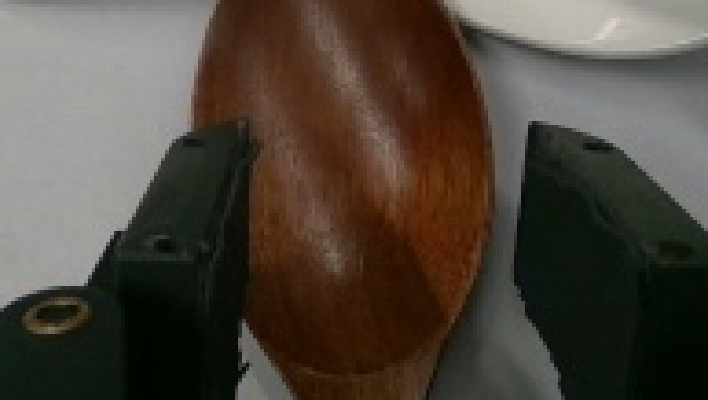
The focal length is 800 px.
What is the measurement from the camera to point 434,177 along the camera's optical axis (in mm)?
94

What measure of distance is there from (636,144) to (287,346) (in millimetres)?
59

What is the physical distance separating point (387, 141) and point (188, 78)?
0.047 meters

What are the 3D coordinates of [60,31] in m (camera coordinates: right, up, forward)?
(-0.051, 0.029, 0.134)

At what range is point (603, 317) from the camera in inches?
2.94

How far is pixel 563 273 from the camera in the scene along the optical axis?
0.271 ft

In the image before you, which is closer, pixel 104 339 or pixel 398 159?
pixel 104 339

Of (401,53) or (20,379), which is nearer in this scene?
(20,379)

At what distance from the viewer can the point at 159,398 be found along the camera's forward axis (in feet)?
0.227

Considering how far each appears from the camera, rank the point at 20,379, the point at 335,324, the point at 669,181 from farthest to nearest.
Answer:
the point at 669,181, the point at 335,324, the point at 20,379

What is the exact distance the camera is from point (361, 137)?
9.6 cm

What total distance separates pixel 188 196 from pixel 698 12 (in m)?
0.073

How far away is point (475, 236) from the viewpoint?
0.308ft

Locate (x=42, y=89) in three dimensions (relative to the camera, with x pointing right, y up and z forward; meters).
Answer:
(-0.053, 0.019, 0.131)

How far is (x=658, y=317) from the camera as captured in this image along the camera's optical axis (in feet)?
0.224

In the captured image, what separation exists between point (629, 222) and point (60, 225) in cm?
8.7

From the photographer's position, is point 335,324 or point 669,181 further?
point 669,181

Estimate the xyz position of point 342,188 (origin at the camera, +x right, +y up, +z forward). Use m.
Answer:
(-0.001, 0.001, 0.095)

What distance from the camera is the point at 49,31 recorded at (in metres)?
0.134

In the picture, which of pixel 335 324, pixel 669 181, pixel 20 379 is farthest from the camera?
pixel 669 181

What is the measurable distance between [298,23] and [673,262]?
5.3 cm

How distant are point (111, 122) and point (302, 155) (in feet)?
0.150

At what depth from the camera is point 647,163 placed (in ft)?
0.378
